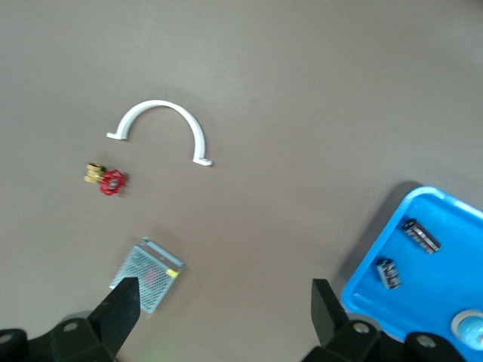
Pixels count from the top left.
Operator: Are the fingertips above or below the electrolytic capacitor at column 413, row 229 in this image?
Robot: Below.
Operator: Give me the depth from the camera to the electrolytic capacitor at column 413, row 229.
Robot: ~49.2 cm.
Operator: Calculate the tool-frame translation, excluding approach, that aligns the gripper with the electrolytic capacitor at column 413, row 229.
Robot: 29.6 cm to the right, 4.3 cm down.
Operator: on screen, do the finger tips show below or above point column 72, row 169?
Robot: Below.
